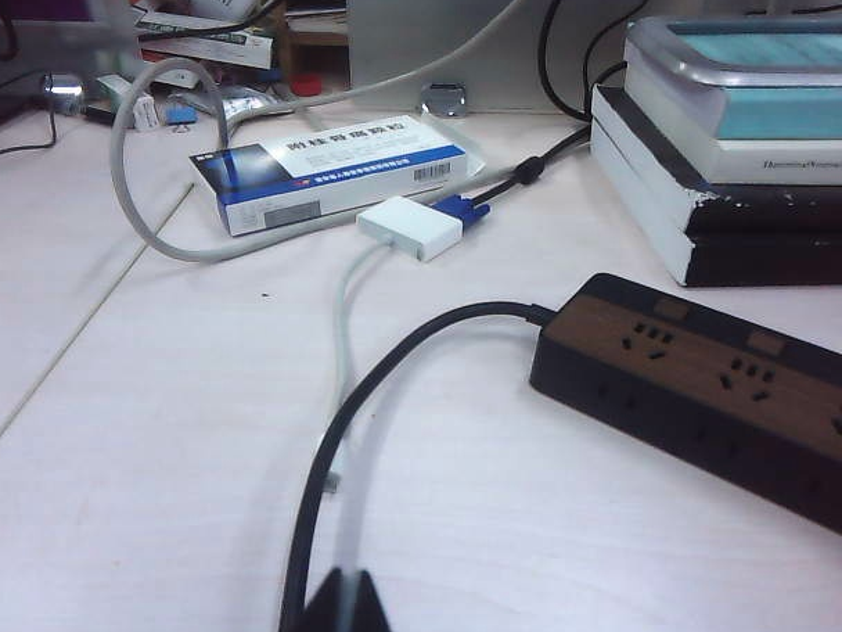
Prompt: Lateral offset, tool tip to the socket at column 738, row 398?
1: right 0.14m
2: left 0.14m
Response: 1

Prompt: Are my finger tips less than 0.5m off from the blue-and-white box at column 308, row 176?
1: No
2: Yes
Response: 2

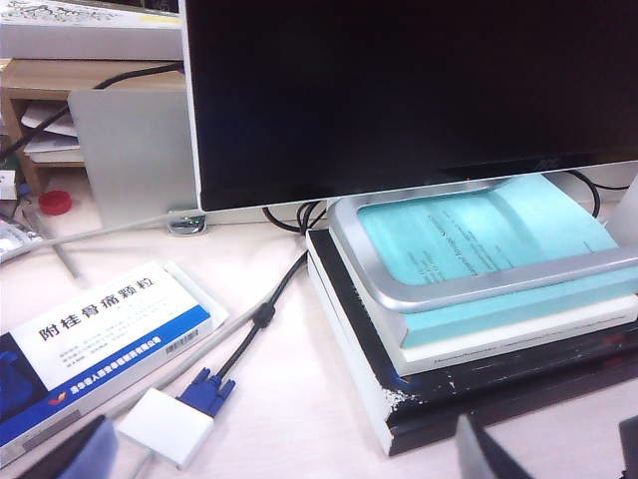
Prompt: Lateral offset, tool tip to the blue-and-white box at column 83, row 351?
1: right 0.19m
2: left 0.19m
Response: 2

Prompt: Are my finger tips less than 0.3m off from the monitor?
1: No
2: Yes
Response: 2

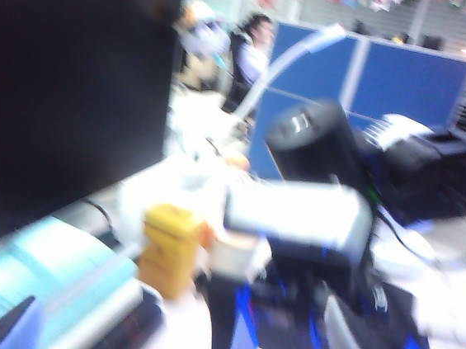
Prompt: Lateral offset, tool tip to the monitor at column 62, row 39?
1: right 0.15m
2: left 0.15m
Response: 2

